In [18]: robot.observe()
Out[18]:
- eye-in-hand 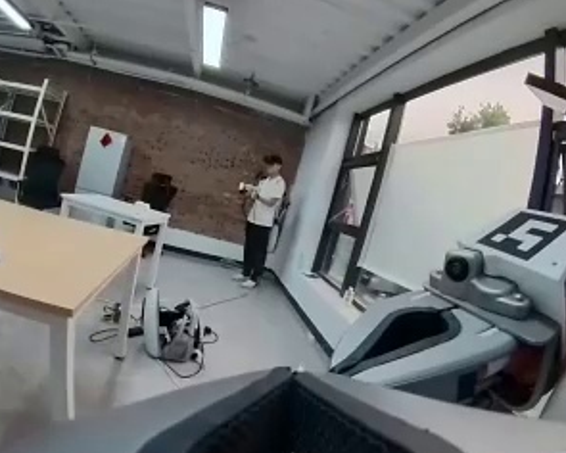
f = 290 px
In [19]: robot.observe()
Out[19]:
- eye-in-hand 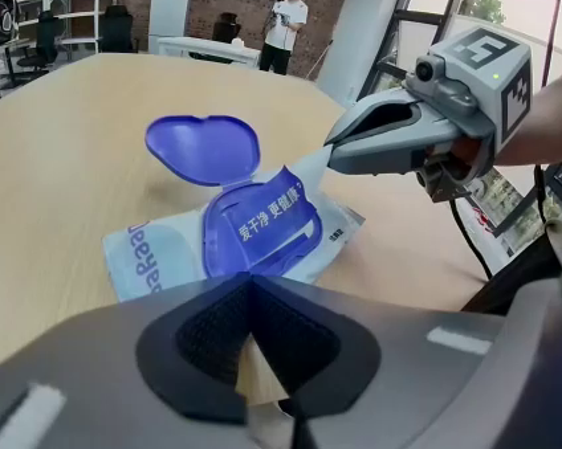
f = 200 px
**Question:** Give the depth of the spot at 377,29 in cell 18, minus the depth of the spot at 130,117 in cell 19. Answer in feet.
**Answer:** 7ft.

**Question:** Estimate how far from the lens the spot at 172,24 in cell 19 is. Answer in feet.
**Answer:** ~6ft.

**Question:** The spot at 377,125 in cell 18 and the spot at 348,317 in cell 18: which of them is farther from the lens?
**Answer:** The spot at 377,125 in cell 18.

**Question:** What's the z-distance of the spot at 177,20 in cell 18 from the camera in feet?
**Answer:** ~10ft.

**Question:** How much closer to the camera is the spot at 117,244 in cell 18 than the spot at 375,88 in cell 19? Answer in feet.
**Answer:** 5ft.

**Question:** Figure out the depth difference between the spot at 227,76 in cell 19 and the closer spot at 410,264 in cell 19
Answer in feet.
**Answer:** ~1ft.

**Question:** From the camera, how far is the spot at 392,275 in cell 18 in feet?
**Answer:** ~9ft.

